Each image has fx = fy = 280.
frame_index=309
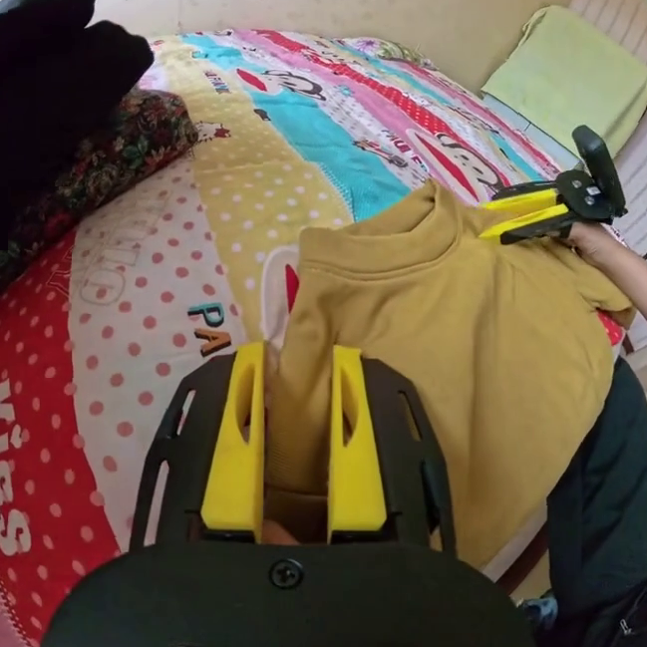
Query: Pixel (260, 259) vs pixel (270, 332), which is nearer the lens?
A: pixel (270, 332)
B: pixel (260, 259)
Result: A
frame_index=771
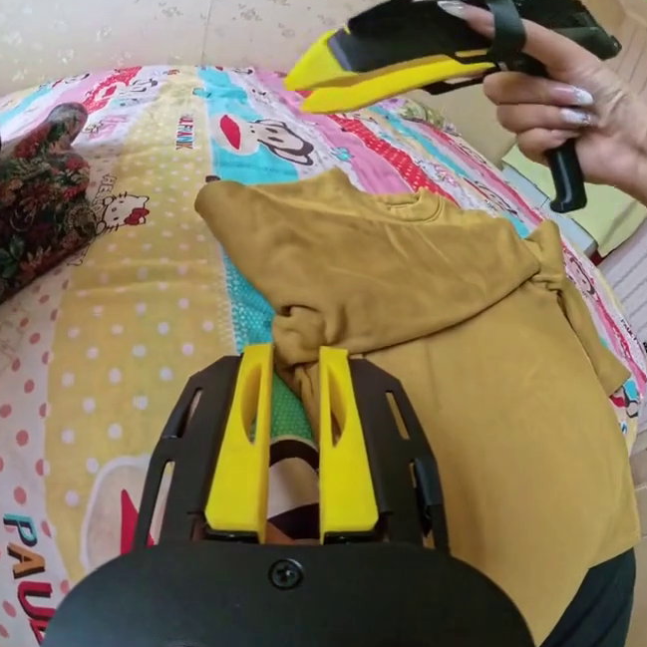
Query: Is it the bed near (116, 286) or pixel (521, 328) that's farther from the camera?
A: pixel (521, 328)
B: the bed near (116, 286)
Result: A
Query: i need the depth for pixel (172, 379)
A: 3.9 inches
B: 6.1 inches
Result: B
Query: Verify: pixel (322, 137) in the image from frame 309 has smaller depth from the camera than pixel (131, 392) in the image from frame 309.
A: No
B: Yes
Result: A
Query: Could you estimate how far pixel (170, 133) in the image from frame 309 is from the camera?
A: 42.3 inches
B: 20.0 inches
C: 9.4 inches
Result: C
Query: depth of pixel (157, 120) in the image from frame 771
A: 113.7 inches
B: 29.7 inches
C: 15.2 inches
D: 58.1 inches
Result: C
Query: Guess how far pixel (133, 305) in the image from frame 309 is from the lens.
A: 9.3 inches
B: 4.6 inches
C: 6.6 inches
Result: C
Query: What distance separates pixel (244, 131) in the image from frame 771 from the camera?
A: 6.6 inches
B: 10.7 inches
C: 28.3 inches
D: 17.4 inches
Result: D
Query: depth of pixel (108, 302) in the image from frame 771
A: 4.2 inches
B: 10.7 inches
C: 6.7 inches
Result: C
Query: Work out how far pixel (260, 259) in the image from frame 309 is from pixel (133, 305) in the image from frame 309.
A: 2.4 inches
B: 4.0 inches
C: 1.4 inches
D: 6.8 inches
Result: B
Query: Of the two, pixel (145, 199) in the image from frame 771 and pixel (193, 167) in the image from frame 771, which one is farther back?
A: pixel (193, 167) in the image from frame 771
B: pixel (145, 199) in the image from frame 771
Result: A
